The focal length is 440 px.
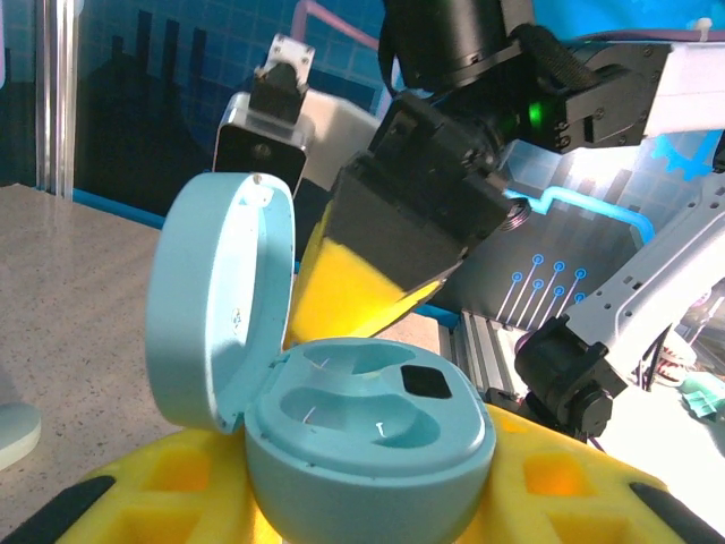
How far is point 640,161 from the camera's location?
641mm

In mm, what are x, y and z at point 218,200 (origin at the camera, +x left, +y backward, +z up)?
(20, -61, 10)

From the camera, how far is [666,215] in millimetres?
664

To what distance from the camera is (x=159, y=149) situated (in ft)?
2.363

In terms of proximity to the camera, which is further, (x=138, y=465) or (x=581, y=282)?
(x=581, y=282)

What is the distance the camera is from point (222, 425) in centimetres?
6.6

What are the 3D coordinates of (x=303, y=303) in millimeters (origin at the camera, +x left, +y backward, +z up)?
(21, -155, -11)

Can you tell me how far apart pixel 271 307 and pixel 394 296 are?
6.4 centimetres

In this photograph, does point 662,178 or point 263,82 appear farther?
point 662,178

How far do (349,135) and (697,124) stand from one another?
0.785ft

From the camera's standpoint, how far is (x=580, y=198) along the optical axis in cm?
67.1

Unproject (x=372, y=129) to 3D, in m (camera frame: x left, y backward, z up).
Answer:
(-0.005, -0.208, 0.067)

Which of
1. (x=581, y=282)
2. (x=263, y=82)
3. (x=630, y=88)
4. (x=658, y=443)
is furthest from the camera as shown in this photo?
(x=581, y=282)

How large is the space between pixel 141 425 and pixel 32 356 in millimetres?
129

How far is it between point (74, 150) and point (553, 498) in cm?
88.0

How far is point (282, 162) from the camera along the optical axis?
21.0 cm

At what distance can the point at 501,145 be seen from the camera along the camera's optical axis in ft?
0.794

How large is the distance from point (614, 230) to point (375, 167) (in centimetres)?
63.0

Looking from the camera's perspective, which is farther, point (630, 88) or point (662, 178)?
point (662, 178)

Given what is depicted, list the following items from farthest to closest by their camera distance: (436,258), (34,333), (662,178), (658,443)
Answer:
(662,178) > (658,443) > (34,333) > (436,258)

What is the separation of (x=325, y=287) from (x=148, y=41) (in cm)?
68.9

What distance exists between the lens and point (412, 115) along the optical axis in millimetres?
175

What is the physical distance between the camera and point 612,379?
1.261 feet
